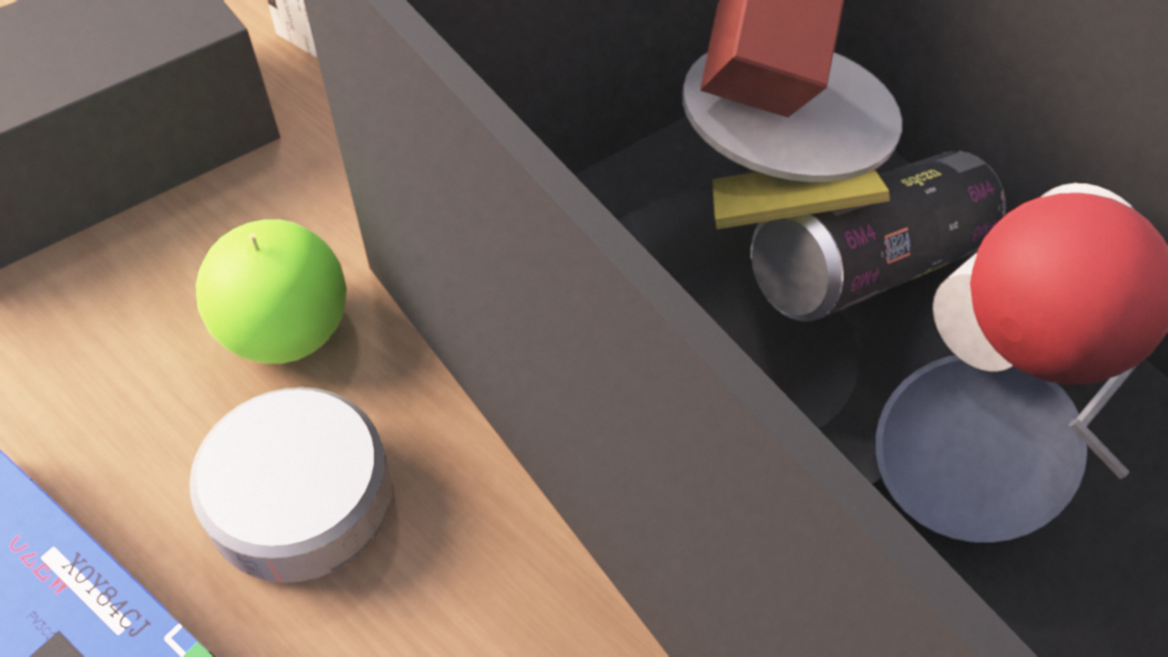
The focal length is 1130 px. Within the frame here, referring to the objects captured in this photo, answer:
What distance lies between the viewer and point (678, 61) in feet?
2.050

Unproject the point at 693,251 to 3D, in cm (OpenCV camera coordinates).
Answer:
(5.8, -4.1, 59.7)

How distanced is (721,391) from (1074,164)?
1.070 feet

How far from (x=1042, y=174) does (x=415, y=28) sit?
1.119 ft

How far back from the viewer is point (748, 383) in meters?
0.302

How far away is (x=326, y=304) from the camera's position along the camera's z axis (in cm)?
53.6

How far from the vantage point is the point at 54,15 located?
59.8cm

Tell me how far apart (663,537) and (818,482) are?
133mm

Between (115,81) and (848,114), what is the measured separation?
36.4 cm

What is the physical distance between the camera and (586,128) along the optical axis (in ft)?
2.020

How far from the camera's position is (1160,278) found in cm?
39.7

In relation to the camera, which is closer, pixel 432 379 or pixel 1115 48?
pixel 1115 48

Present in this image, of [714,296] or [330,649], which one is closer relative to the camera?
[330,649]

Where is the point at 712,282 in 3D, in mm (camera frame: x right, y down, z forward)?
(67, -24, 590)

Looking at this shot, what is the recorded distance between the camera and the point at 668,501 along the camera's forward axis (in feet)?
1.266

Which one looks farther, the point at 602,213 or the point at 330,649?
the point at 330,649

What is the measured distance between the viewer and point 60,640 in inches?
17.58
